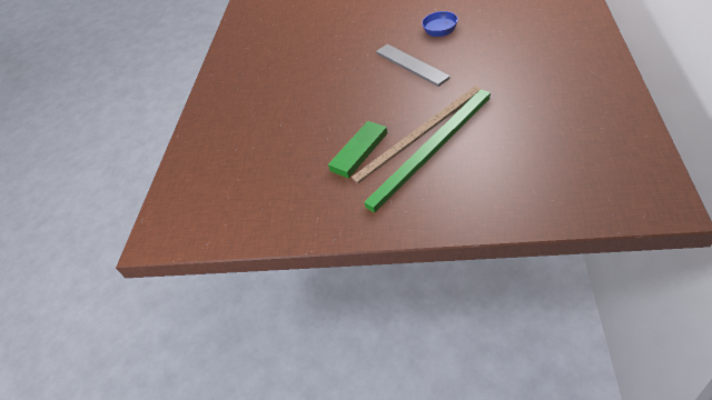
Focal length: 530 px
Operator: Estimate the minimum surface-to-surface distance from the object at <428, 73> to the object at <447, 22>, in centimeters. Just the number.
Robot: 6.3
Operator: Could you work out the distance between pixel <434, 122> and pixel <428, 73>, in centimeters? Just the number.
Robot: 11.9
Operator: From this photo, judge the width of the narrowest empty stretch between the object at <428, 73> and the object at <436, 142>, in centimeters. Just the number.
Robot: 6.6
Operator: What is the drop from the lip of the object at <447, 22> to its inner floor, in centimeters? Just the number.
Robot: 1.2
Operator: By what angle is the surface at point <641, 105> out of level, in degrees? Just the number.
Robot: 0
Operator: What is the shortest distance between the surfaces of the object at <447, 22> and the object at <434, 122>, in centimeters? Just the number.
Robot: 15.5
